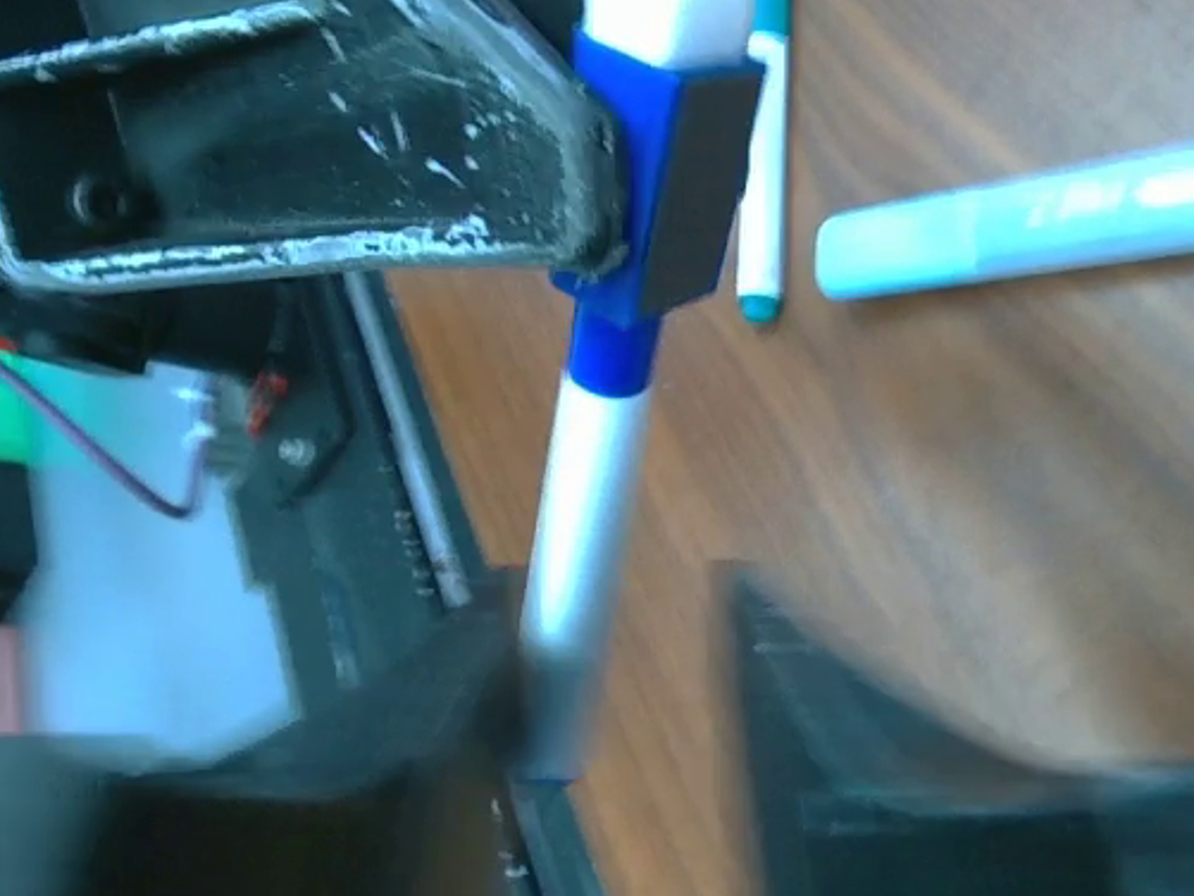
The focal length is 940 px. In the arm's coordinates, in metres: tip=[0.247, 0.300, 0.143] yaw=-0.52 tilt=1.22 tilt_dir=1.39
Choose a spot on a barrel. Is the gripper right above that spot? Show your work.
Barrel: at (577, 530)
Going straight down, the gripper lands at: (955, 617)
Error right in the picture: about 0.029 m, ignoring height (the point only appears left of the landing spot because of the viewpoint)
Error up in the picture: about 0.002 m
Picture right, in the arm's axes = (cos(yaw), sin(yaw)) = (cos(-0.52), sin(-0.52)) = (0.868, -0.497)
Picture up, in the arm's axes = (-sin(yaw), cos(yaw)) = (0.497, 0.868)
Move = error right * picture right + error up * picture up = 0.029 * (0.868, -0.497) + 0.002 * (0.497, 0.868) = (0.026, -0.013) m
Goal = tip + move = (0.247, 0.300) + (0.026, -0.013) = (0.273, 0.287) m
Length of the move = sqrt(0.026^2 + (-0.013)^2) = 0.029 m
Lined up (within 0.02 m)? 0.029 >= 0.02, so no
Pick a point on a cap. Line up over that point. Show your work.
Cap: at (661, 170)
Going straight down, the gripper lands at: (955, 617)
Error right in the picture: about 0.056 m, ignoring height (the point only appears left of the landing spot because of the viewpoint)
Error up in the picture: about 0.026 m
Picture right, in the arm's axes = (cos(yaw), sin(yaw)) = (cos(-0.52), sin(-0.52)) = (0.868, -0.497)
Picture up, in the arm's axes = (-sin(yaw), cos(yaw)) = (0.497, 0.868)
Move = error right * picture right + error up * picture up = 0.056 * (0.868, -0.497) + 0.026 * (0.497, 0.868) = (0.062, -0.005) m
Goal = tip + move = (0.247, 0.300) + (0.062, -0.005) = (0.309, 0.295) m
Length of the move = sqrt(0.062^2 + (-0.005)^2) = 0.062 m
Lined up to begin with (within 0.02 m)? 0.062 >= 0.02, so no
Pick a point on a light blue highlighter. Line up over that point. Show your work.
Light blue highlighter: at (1078, 208)
Going straight down, the gripper lands at: (955, 617)
Error right in the picture: about 0.046 m
Error up in the picture: about 0.093 m
Picture right, in the arm's axes = (cos(yaw), sin(yaw)) = (cos(-0.52), sin(-0.52)) = (0.868, -0.497)
Picture up, in the arm's axes = (-sin(yaw), cos(yaw)) = (0.497, 0.868)
Move = error right * picture right + error up * picture up = 0.046 * (0.868, -0.497) + 0.093 * (0.497, 0.868) = (0.086, 0.058) m
Goal = tip + move = (0.247, 0.300) + (0.086, 0.058) = (0.333, 0.358) m
Length of the move = sqrt(0.086^2 + 0.058^2) = 0.104 m
Lined up to begin with (within 0.02 m)? 0.104 >= 0.02, so no
